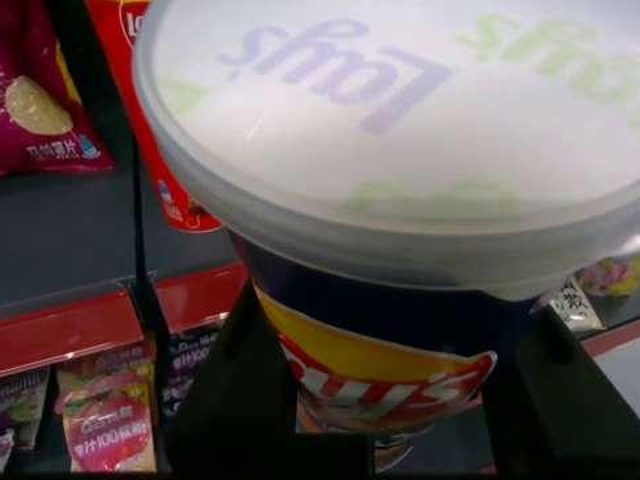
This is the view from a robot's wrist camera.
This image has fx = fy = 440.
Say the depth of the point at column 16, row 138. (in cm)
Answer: around 37.9 cm
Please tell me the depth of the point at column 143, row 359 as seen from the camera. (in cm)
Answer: around 70.5 cm
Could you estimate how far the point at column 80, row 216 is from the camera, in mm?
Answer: around 370 mm
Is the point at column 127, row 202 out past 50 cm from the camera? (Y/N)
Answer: N
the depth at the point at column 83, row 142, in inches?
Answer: around 15.8 in
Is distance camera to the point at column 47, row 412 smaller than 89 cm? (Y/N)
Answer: Y
